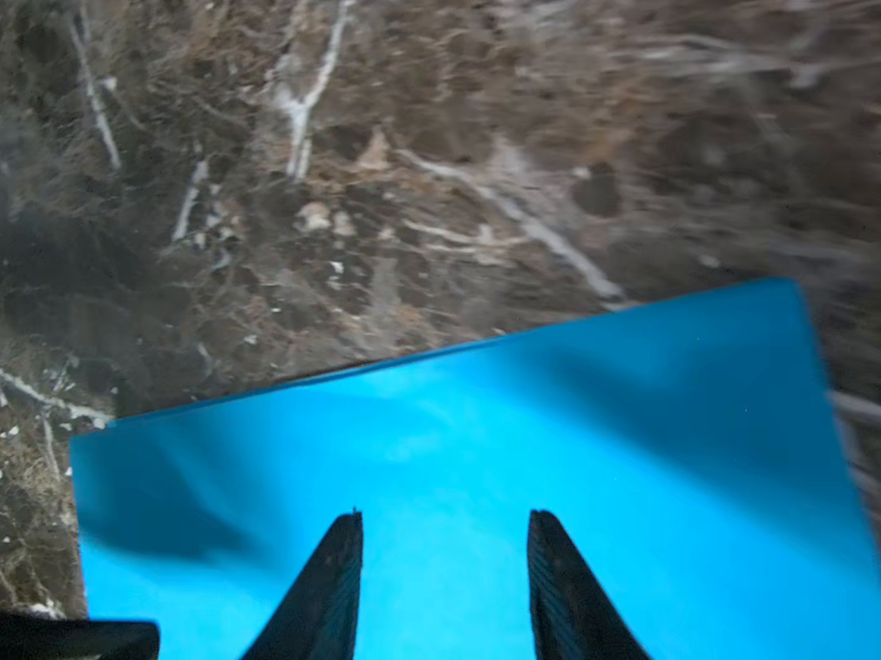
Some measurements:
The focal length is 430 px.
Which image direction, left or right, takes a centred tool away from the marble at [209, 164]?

right

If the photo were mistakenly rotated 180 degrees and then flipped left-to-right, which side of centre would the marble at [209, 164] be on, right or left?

left

